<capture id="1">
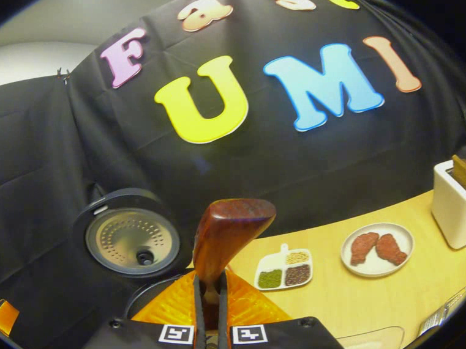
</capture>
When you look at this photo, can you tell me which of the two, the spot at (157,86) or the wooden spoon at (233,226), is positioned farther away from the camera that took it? spot at (157,86)
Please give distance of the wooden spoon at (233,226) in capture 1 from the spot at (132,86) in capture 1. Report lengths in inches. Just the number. 33.3
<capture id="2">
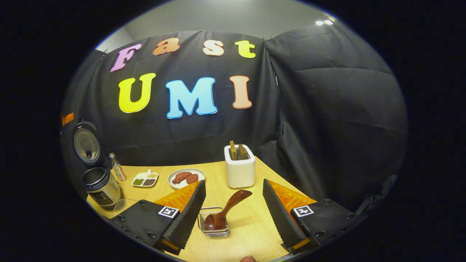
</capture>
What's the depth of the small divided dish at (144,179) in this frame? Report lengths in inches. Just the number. 17.7
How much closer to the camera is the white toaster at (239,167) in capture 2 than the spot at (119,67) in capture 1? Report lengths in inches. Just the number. 8.6
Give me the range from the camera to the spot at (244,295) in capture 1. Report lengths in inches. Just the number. 3.7
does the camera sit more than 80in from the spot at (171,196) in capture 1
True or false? false
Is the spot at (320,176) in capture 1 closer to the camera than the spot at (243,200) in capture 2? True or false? false
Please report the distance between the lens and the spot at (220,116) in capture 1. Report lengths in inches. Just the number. 26.0
